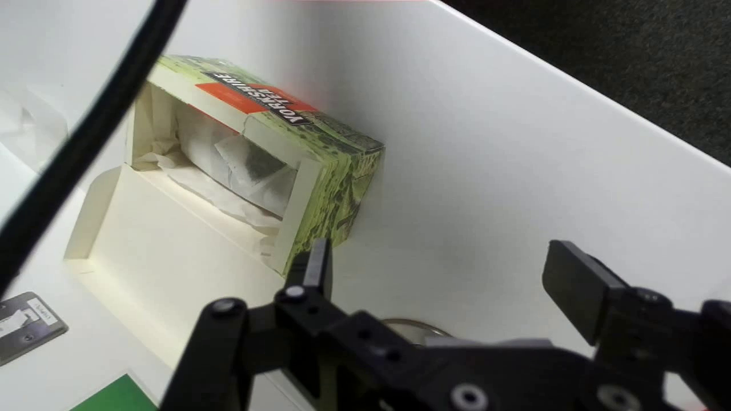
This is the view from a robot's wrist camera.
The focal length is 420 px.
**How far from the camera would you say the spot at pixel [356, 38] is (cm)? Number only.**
43.2

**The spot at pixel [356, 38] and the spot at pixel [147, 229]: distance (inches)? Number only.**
12.3

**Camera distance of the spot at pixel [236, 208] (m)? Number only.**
0.459

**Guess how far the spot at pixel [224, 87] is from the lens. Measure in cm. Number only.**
40.4

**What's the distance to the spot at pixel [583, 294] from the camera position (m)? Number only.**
0.137

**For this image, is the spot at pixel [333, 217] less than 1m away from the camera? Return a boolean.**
True

